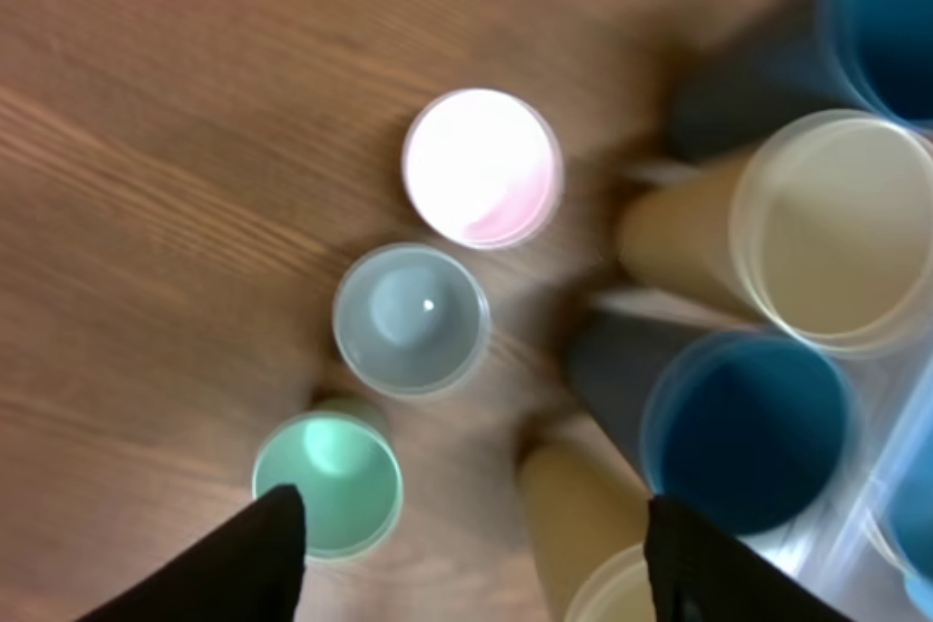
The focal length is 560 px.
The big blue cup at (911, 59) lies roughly 30.0 cm from the fingertips.
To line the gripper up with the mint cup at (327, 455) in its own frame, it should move 10.0 cm left and 17.3 cm down.
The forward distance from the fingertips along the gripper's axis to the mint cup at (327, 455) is 21.8 cm.
